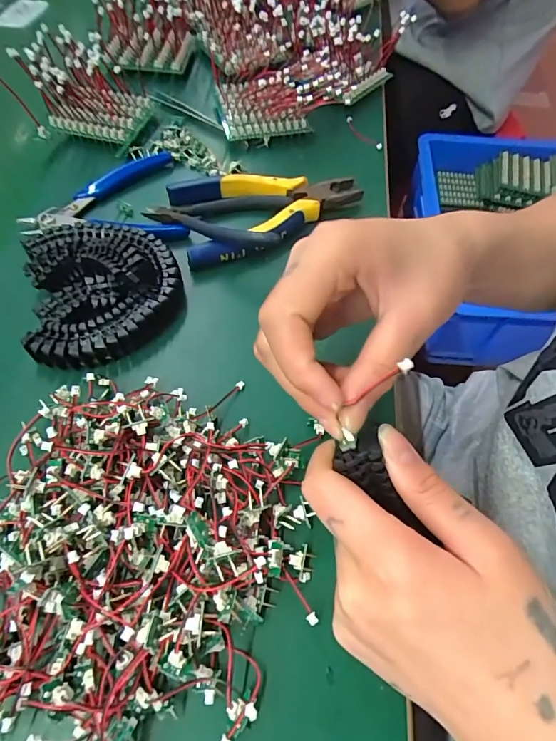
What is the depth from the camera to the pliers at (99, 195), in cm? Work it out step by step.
Edge pixels: (17, 220), (189, 233)
True size across the line of sight: about 13.7 cm
Apparent size = sqrt((189 - 17)^2 + (233 - 220)^2) = 172 px
Focal length: about 420 px
Depth = focal length * true size / apparent size = 420 * 13.7 / 172 = 33.5 cm
